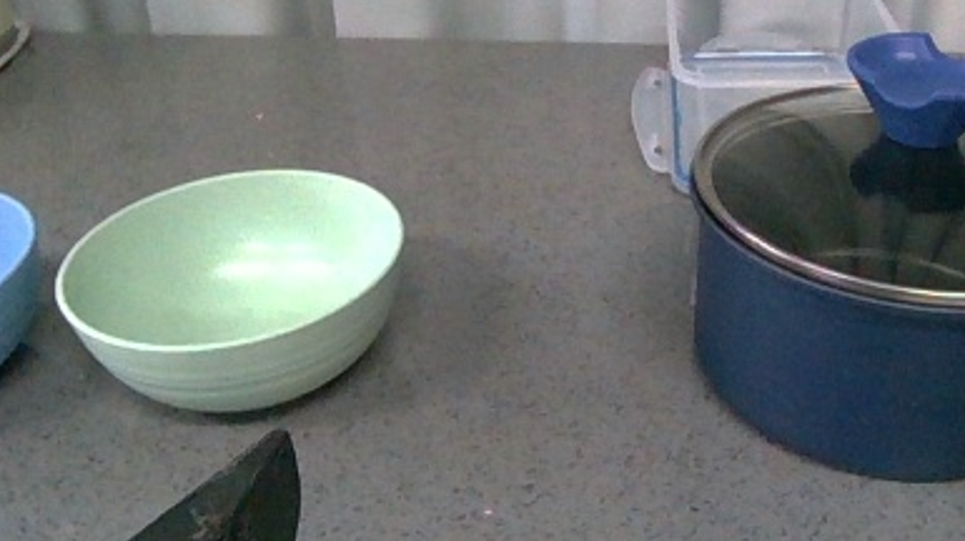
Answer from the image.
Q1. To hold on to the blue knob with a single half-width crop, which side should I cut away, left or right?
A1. left

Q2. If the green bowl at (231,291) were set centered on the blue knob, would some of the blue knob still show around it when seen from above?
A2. no

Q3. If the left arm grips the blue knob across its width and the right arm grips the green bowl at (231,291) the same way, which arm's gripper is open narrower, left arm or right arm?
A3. left arm

